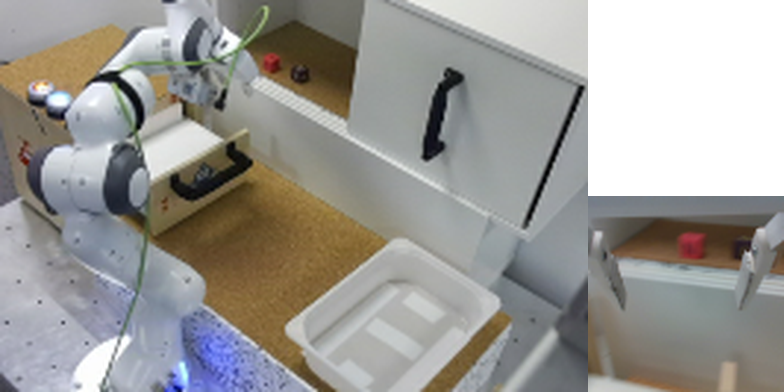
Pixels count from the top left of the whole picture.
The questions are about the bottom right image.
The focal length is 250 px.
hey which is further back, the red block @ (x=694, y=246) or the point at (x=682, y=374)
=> red block @ (x=694, y=246)
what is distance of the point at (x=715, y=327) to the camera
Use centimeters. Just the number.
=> 29.3
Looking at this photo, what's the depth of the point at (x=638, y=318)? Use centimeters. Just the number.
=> 31.3
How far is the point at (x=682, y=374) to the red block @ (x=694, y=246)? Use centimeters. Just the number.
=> 20.3
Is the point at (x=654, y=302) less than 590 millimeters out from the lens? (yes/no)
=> yes
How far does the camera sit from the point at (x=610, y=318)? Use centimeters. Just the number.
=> 32.0
